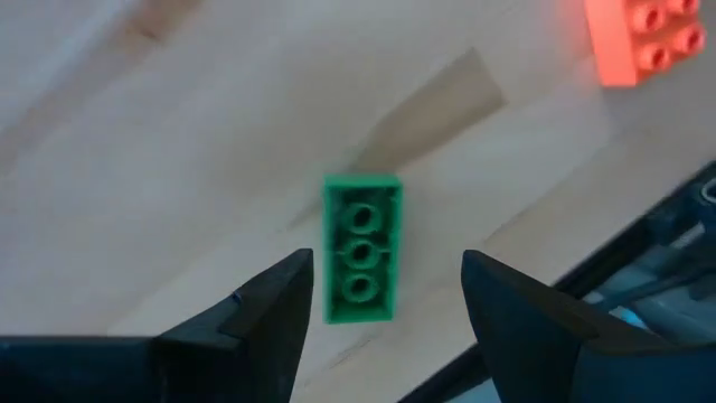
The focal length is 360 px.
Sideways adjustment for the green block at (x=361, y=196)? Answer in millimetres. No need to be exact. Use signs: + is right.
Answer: -10
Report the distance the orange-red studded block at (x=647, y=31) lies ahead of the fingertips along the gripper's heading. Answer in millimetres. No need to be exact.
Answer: 64
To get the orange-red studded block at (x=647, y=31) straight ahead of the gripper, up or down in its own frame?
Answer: up
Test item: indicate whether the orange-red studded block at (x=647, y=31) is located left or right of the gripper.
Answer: right
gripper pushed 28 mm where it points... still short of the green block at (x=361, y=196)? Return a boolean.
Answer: True
